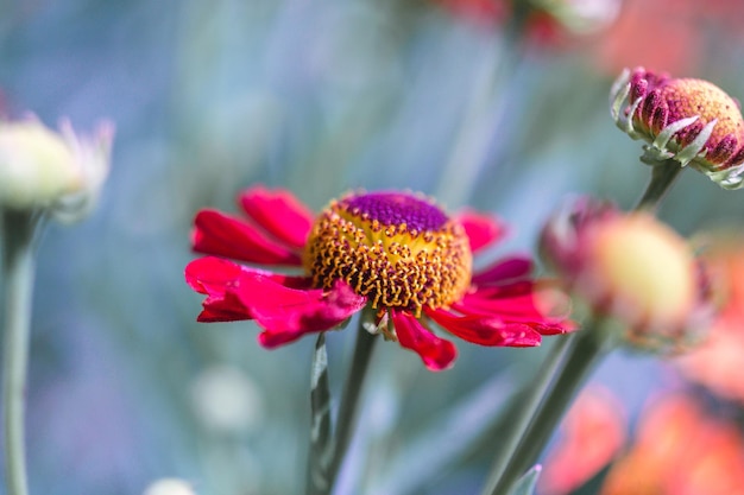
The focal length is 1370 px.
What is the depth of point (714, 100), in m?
0.154
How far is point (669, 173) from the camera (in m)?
0.156
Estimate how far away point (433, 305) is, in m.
0.171
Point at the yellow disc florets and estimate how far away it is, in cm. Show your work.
Location: (390, 251)
Edge pixels: (310, 234), (470, 267)
Apparent span = √((470 - 310)² + (267 - 234)²) = 163 px
True span ≈ 2.0 cm
Distance = focal length · true span / apparent span = 1370 · 2.0 / 163 = 16.8 cm
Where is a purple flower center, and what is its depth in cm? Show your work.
Location: (398, 210)
Edge pixels: (344, 201), (447, 219)
Apparent span = √((447 - 344)² + (219 - 201)²) = 105 px
True span ≈ 1.3 cm
Distance = focal length · true span / apparent span = 1370 · 1.3 / 105 = 17.0 cm
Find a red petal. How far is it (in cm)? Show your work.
Location: (295, 308)
Edge pixels: (240, 300), (360, 309)
Apparent span = √((360 - 240)² + (309 - 300)²) = 120 px
True span ≈ 1.3 cm
Distance = focal length · true span / apparent span = 1370 · 1.3 / 120 = 14.8 cm
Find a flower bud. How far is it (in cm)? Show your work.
Location: (629, 272)
Edge pixels: (556, 217), (697, 324)
Apparent span = √((697 - 556)² + (324 - 217)²) = 177 px
True span ≈ 1.7 cm
Distance = focal length · true span / apparent span = 1370 · 1.7 / 177 = 13.2 cm
